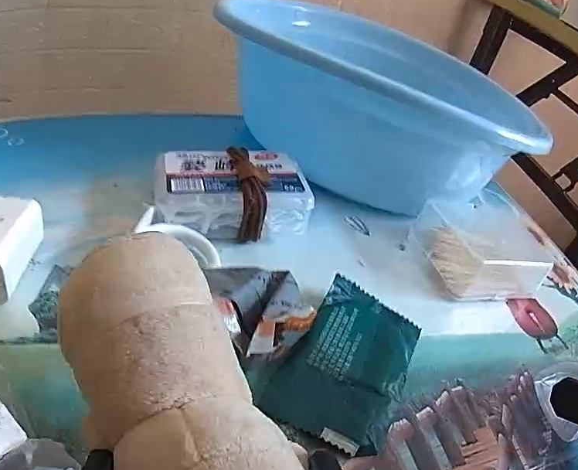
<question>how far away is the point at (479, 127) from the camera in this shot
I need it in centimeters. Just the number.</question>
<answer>23.5</answer>
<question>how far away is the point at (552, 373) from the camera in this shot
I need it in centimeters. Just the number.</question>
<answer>24.2</answer>
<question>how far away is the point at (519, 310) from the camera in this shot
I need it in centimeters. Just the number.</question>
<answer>28.5</answer>
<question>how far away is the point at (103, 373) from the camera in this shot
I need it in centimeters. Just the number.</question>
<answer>10.0</answer>
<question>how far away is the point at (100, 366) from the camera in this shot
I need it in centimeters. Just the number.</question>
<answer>10.1</answer>
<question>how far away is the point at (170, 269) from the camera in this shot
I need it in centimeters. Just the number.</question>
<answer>11.9</answer>
